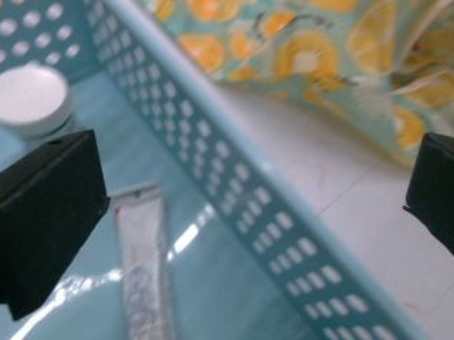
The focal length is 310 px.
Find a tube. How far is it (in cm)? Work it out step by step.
Location: (145, 276)
Endpoints: (122, 264), (166, 260)
Span in pixels = √((166 − 122)² + (264 − 260)²) = 44 px
True span ≈ 2.5 cm
Depth = focal length × true span / span in pixels = 310 × 2.5 / 44 = 17.6 cm
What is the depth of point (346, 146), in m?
0.248
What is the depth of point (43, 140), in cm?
17.6
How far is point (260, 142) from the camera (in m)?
0.239
